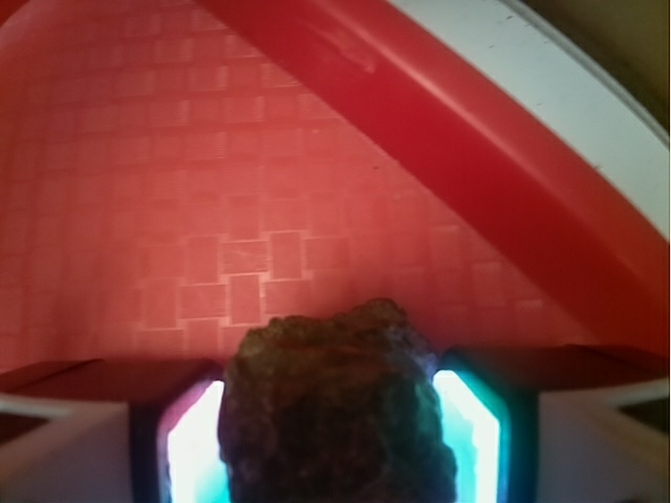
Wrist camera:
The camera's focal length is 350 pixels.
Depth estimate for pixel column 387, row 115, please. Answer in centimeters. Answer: The depth is 6.9 centimeters.
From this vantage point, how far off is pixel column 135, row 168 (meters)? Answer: Around 0.076 meters.
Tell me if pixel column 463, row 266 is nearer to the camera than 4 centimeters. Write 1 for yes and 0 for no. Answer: 0
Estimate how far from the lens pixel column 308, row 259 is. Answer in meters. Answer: Depth: 0.071 meters.
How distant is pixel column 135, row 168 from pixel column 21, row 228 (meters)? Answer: Somewhere around 0.029 meters.
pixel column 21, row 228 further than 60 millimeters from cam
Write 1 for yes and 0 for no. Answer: 1
